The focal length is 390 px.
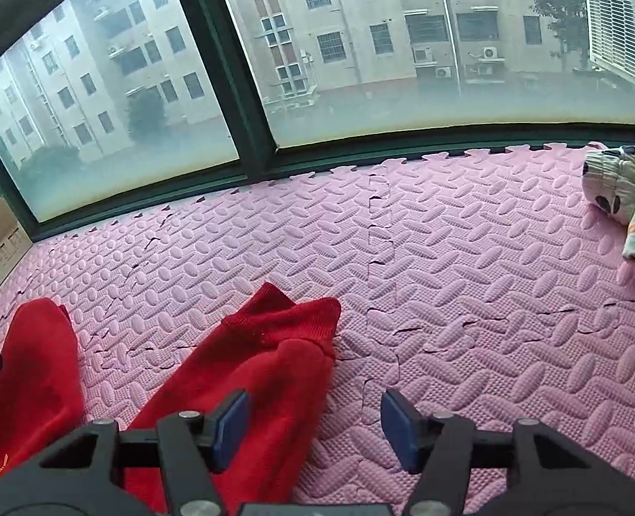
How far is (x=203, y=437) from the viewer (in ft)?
0.298

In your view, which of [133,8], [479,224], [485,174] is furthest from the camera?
[133,8]

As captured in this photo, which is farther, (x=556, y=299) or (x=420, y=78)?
(x=420, y=78)

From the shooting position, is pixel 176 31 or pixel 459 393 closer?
pixel 459 393

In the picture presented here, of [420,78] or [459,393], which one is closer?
[459,393]

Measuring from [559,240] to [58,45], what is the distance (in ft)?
2.449

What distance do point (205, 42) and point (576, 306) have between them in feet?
1.615

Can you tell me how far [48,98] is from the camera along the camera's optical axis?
541mm

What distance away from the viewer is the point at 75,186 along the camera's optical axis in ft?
2.182

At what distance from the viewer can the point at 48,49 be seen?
478 millimetres

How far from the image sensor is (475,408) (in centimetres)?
20.0

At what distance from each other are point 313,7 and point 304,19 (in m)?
0.021

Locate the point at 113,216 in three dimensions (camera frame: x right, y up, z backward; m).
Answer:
(-0.360, 0.082, -0.627)

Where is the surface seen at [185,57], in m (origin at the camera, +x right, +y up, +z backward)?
(-0.186, 0.295, -0.489)

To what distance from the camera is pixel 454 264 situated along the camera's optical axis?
0.301 m

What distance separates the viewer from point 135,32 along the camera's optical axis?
463 millimetres

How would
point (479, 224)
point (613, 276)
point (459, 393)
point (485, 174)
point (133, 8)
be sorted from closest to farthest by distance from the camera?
point (459, 393), point (613, 276), point (479, 224), point (485, 174), point (133, 8)

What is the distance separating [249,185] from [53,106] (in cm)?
42.1

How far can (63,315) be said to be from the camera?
33.6 cm

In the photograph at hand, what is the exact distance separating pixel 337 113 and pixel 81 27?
0.437 m

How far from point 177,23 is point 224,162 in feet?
0.769

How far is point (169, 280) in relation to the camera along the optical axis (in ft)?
1.300

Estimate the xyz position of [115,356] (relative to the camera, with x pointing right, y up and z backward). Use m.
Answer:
(-0.189, -0.088, -0.322)
